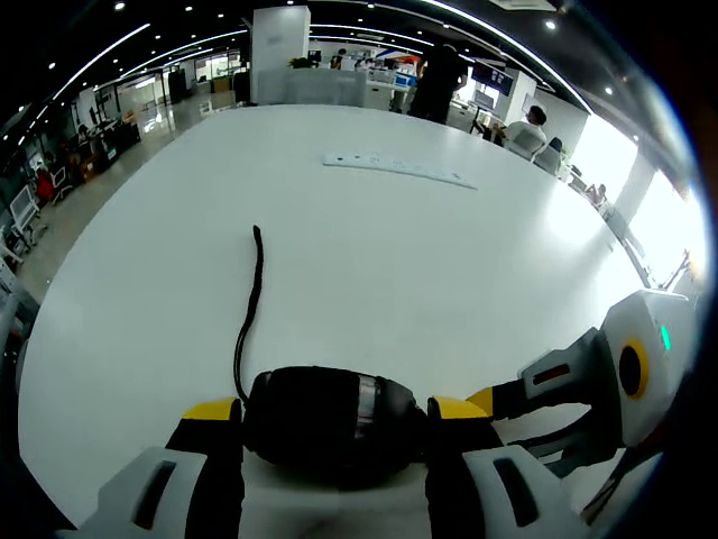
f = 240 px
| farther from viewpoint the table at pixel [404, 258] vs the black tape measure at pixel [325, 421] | the table |
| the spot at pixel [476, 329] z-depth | 20.1 cm |
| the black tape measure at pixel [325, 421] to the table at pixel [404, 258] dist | 19.3 cm |
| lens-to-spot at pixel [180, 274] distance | 20.4 cm |
